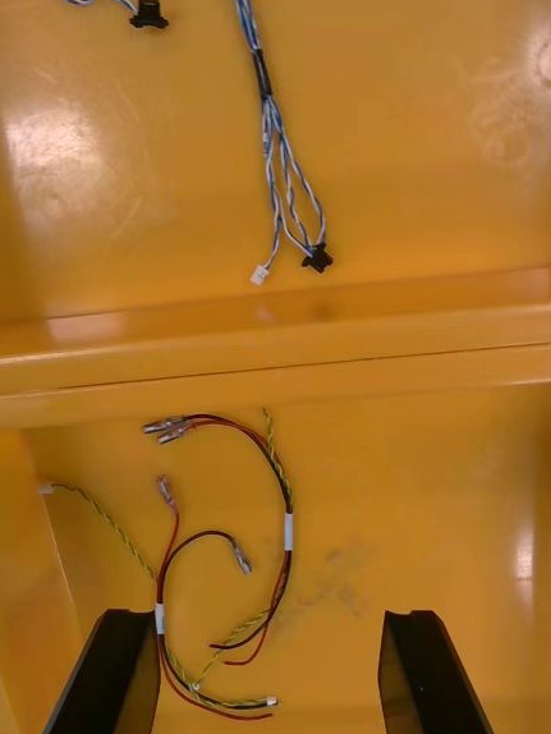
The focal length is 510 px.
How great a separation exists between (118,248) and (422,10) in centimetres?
16.6

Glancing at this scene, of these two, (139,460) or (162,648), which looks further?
(162,648)

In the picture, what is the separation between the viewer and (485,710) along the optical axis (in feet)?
1.01

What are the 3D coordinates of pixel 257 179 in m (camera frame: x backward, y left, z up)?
(-0.230, 0.008, 0.085)

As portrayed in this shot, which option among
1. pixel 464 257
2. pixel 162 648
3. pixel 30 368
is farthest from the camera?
pixel 162 648

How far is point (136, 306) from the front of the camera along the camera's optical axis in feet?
0.82

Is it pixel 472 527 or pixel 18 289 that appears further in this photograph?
pixel 472 527

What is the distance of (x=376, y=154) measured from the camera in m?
0.23

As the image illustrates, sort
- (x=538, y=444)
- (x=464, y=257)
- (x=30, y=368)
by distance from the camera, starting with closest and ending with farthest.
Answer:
1. (x=30, y=368)
2. (x=464, y=257)
3. (x=538, y=444)

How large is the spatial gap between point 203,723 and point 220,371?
26.8 centimetres

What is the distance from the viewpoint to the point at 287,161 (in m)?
0.23

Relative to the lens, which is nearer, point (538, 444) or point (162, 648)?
point (538, 444)

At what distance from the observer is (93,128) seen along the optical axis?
228mm

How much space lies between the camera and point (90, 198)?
23.7 centimetres

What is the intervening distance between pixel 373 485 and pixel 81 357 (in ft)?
0.54

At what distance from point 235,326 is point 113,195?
0.316 feet

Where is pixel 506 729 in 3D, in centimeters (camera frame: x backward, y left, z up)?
(-31.2, -14.7, -23.1)

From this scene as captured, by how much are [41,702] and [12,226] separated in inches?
9.88

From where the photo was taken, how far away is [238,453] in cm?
26.8

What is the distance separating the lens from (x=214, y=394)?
19.3cm

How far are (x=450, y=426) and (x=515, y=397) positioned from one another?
3.5 cm

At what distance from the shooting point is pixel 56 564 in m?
0.29

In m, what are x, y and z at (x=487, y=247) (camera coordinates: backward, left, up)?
(-0.235, -0.098, 0.055)
